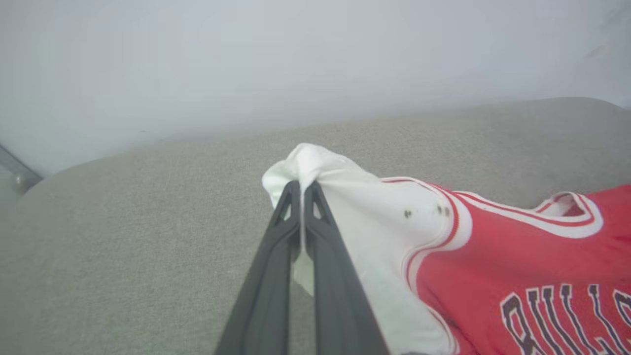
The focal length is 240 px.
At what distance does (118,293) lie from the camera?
0.713 feet

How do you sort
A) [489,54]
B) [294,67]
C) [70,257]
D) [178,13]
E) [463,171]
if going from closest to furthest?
[70,257]
[463,171]
[178,13]
[294,67]
[489,54]

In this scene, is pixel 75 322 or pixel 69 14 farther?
pixel 69 14

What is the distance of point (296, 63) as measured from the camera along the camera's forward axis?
45.6 centimetres

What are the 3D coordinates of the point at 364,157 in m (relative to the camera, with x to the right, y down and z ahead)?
(0.068, -0.018, 0.334)

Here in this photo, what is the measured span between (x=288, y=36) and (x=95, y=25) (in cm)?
29.5

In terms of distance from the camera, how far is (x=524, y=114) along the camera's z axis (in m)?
0.417

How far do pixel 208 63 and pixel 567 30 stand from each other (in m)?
0.789

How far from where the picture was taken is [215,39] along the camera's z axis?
1.311 feet

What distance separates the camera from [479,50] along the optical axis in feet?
1.681

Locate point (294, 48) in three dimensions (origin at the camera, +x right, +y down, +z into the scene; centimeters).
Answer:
(-3.6, -22.0, 43.4)

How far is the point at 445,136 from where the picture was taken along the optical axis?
1.206 ft

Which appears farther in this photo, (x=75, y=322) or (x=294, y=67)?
(x=294, y=67)

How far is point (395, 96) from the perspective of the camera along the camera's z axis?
55.5 cm

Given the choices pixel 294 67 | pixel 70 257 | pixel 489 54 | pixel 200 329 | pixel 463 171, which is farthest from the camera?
pixel 489 54

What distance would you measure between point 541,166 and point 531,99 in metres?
0.488

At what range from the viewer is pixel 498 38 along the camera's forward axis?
1.642 ft

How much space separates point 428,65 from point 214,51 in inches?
16.90

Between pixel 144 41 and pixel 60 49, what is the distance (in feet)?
0.425

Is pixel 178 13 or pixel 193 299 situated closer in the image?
pixel 193 299

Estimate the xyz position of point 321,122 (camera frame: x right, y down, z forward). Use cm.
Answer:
(1.5, -11.2, 56.3)

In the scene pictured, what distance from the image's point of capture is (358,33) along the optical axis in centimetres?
43.8

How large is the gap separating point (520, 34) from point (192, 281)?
0.745 metres
